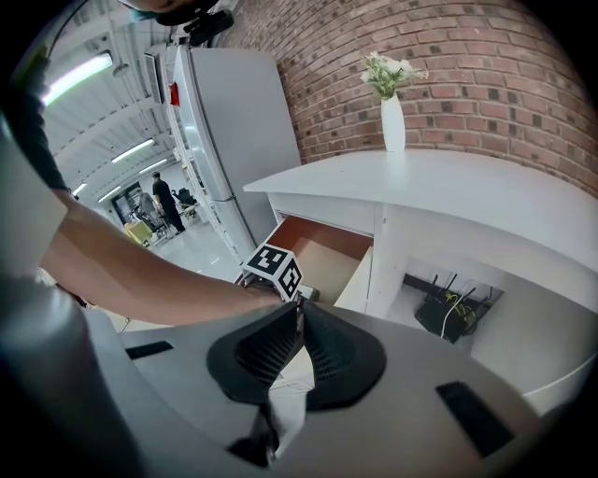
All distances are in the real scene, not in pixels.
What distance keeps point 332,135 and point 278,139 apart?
302 mm

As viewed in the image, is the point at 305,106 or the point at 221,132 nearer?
the point at 221,132

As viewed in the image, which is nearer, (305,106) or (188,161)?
(305,106)

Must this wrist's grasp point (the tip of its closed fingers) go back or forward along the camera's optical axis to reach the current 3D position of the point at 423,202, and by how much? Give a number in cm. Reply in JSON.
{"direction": "back", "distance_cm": 2.3}

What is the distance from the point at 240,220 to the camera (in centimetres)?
70.8

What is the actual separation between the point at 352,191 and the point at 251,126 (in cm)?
75.9

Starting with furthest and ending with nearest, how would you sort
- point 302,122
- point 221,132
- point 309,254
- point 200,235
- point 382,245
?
point 200,235 > point 302,122 > point 221,132 > point 309,254 > point 382,245

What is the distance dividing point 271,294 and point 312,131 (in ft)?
2.99

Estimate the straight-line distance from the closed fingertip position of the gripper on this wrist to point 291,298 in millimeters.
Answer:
155

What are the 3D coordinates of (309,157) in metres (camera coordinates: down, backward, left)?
(-0.535, -0.883, -0.064)

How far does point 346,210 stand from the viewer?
0.719 feet

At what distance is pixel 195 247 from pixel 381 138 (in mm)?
2634

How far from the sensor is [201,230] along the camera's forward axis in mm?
2634

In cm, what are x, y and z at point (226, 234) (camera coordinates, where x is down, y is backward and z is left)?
(-1.5, -119.7, 66.5)

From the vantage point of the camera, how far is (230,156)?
0.58 meters

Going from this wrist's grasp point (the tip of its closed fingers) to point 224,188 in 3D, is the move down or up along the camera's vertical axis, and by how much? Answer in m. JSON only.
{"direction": "up", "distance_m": 0.281}

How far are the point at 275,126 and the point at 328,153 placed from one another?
0.35 m

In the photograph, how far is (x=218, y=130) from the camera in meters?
0.50

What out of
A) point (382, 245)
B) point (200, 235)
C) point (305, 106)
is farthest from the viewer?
point (200, 235)

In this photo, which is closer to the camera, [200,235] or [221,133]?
[221,133]

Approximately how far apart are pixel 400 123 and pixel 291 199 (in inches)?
17.50

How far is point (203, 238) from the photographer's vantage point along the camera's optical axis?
2244mm

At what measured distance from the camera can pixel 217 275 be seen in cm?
133.5

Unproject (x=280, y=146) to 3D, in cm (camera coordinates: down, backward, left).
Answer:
(-52.6, -74.0, 11.3)

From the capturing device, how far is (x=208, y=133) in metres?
0.48

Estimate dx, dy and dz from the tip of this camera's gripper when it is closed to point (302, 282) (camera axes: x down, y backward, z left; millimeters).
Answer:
(78, -285, -13)

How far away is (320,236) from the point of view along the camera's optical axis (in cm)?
40.7
